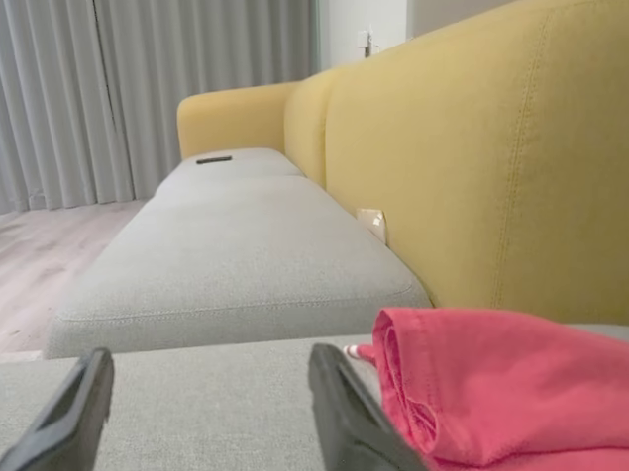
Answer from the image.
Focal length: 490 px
- Determine the distance from the spot at pixel <244, 162> to the spot at pixel <524, 125>. (Unit: cm) Number only.
= 149.8
- Report the depth value at the spot at pixel <78, 394>. (Unit: cm) Number only.
= 8.3
- Is the spot at pixel <524, 125> located more distant from the camera compared to the spot at pixel <123, 143>? (yes/no)
= no
- distance from the spot at pixel <547, 316> to the spot at pixel <78, 394>, in cm? Number only.
= 63.6
